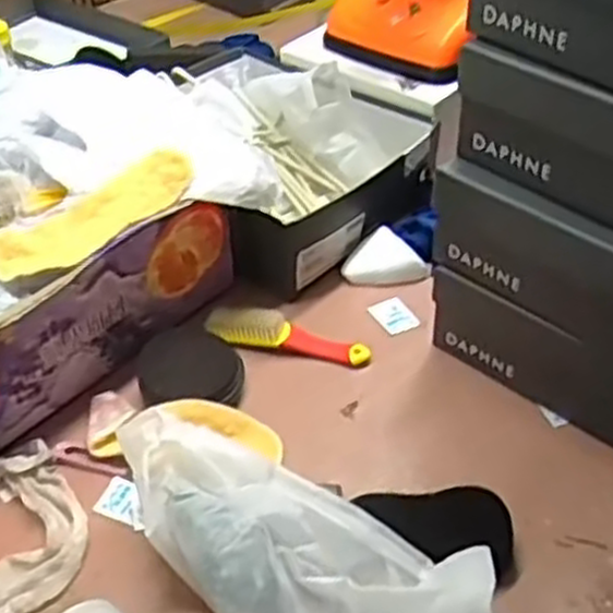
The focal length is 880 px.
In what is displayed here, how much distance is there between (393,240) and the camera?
90.6 centimetres

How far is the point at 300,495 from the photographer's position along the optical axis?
0.630 metres

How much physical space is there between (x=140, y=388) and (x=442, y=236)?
0.976 ft

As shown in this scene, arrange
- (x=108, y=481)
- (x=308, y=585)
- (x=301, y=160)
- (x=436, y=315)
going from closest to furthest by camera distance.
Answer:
(x=308, y=585) → (x=108, y=481) → (x=436, y=315) → (x=301, y=160)

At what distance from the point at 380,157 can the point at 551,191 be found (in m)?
0.346

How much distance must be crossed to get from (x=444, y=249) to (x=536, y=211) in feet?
0.364

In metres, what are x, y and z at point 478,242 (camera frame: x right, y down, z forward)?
(0.143, -0.053, 0.735)

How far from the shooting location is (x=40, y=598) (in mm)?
638

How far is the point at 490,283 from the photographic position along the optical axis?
73.7 centimetres

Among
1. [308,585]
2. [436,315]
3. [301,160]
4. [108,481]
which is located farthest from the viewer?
[301,160]

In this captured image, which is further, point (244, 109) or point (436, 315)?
point (244, 109)

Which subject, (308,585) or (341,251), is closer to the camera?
(308,585)

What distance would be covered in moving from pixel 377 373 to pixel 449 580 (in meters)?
0.266

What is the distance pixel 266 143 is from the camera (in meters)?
1.016

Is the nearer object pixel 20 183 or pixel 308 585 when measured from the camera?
pixel 308 585

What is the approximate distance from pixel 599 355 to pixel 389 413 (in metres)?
0.181

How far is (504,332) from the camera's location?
30.13 inches

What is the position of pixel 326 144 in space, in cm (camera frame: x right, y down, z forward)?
(2.2, -18.1, 98.6)

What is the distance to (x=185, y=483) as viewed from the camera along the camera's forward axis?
0.629 meters

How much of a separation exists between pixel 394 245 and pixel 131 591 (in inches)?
17.19

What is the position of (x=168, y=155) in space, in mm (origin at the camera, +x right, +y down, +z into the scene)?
(-126, -138, 804)

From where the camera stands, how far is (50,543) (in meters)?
0.663

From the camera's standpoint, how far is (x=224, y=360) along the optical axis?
781 millimetres
